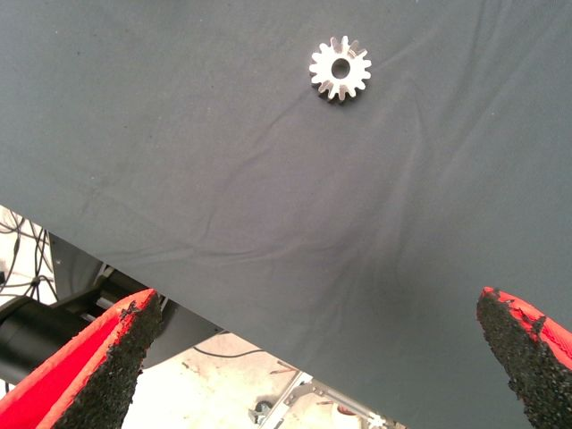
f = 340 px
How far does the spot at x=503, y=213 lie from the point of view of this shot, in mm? About 339 mm
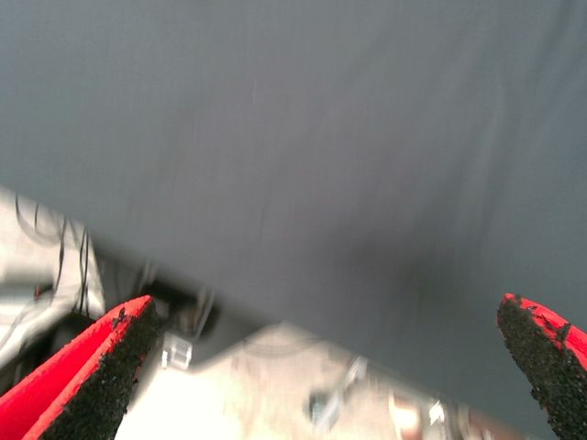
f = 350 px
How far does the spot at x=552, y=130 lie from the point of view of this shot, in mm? About 284 mm
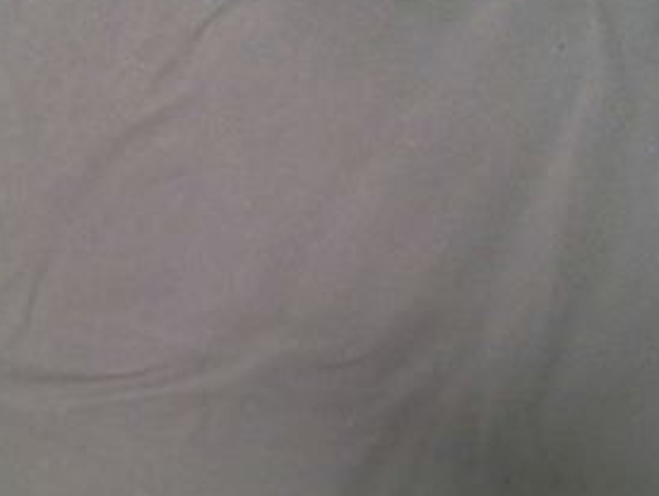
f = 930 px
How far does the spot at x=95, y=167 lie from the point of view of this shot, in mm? About 334 mm
